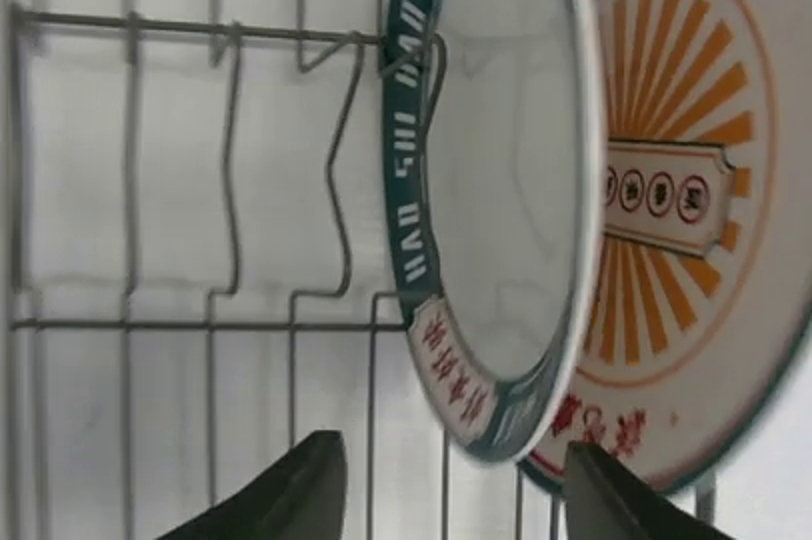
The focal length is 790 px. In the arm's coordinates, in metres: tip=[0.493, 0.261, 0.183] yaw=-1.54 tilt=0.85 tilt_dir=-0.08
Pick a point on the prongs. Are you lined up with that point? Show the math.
Prongs: pixel (227, 157)
Spot straight below the gripper: (394, 389)
Gap right in the image ≈ -0.066 m
Gap up in the image ≈ 0.092 m
Image right, in the arm's axes = (cos(yaw), sin(yaw)) = (cos(-1.54), sin(-1.54)) = (0.031, -1.000)
Image up, in the arm's axes = (-sin(yaw), cos(yaw)) = (1.000, 0.031)
Move = gap right × image right + gap up × image up = -0.066 × (0.031, -1.000) + 0.092 × (1.000, 0.031) = (0.090, 0.069) m
Goal = tip + move = (0.493, 0.261) + (0.090, 0.069) = (0.583, 0.330) m
Distance to move = √(0.090² + 0.069²) = 0.113 m
Lined up (within 0.02 m)? 0.113 ≥ 0.02, so no
